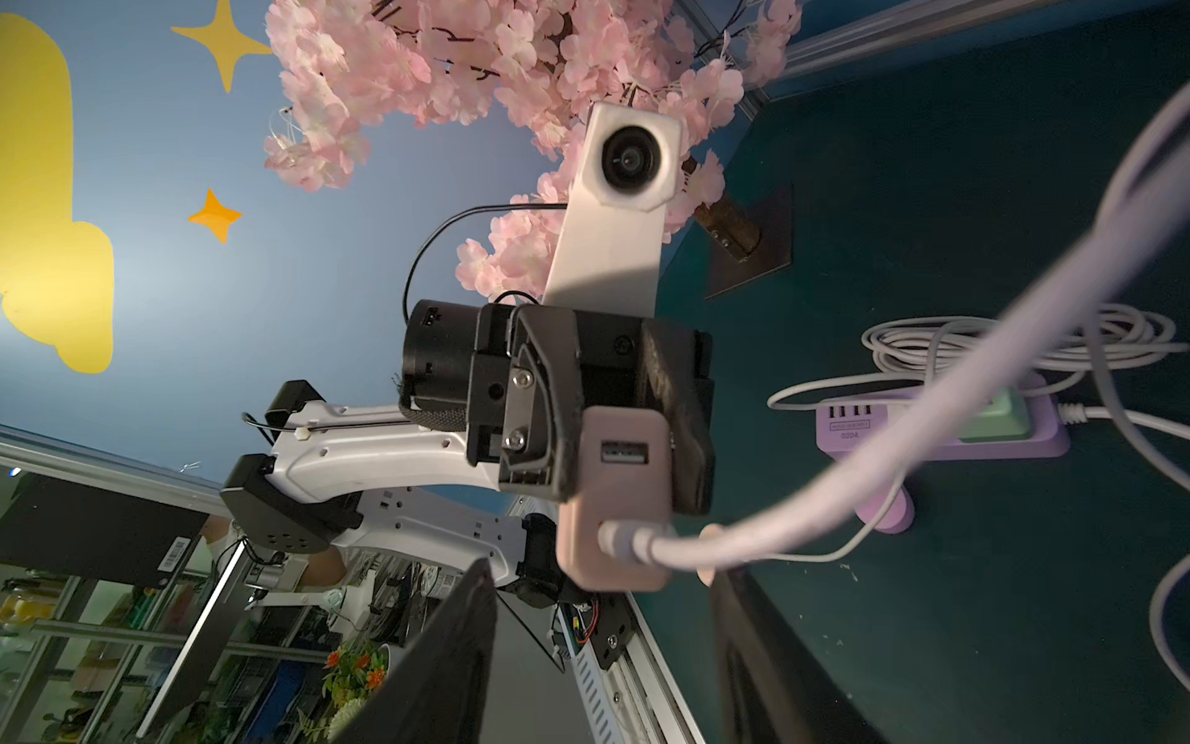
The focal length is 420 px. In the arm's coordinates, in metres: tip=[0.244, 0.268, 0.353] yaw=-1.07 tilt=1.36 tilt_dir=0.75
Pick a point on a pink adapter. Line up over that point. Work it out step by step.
Pink adapter: at (611, 509)
Going straight down, the gripper lands at: (1025, 724)
Error right in the picture: about 0.000 m
Error up in the picture: about 0.018 m
Picture right, in the arm's axes = (cos(yaw), sin(yaw)) = (cos(-1.07), sin(-1.07)) = (0.480, -0.877)
Picture up, in the arm's axes = (-sin(yaw), cos(yaw)) = (0.877, 0.480)
Move = error right * picture right + error up * picture up = 0.000 * (0.480, -0.877) + 0.018 * (0.877, 0.480) = (0.016, 0.009) m
Target = tip + move = (0.244, 0.268) + (0.016, 0.009) = (0.260, 0.277) m
Length of the move = sqrt(0.016^2 + 0.009^2) = 0.018 m
Lined up before the move (within 0.02 m)? 0.018 < 0.02, so yes
